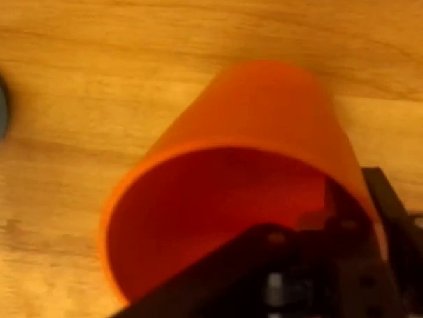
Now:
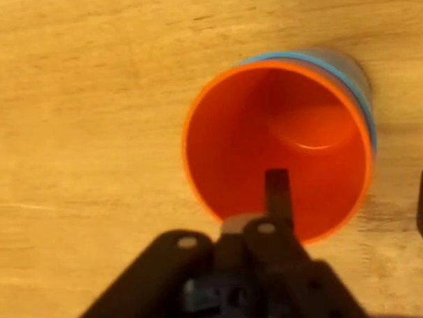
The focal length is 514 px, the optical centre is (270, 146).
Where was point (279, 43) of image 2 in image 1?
out of view
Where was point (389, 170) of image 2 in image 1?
[34, 194]
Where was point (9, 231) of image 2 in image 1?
out of view
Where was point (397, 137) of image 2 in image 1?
[41, 156]
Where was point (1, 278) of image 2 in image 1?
out of view
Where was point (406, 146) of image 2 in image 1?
[52, 169]
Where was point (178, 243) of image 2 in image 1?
on the gripper
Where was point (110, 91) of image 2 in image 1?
out of view
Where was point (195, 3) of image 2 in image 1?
out of view
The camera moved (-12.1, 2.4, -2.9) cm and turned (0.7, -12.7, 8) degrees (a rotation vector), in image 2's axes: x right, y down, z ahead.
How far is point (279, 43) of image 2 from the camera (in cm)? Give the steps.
In image 1: out of view, so can't triangulate
Estimated depth: about 29.0 cm
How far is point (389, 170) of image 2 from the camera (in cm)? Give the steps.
In image 1: (34, 194)
Lens distortion: small
With the camera's turn undone = (34, 194) rotated by (-0.7, 12.7, -8) degrees = (169, 219)
Disparity in x = 169 - 389 = -220 px
Pixels from centre = 169 - 270 = -101 px
Depth = (focal length * move right - pixels from centre * move ahead) / disparity = (514 * (-12.1) - (-101) * (-2.9)) / (-220) = (-6219.4 - 292.9) / (-220) = -6512.3 / (-220) = 29.6 cm
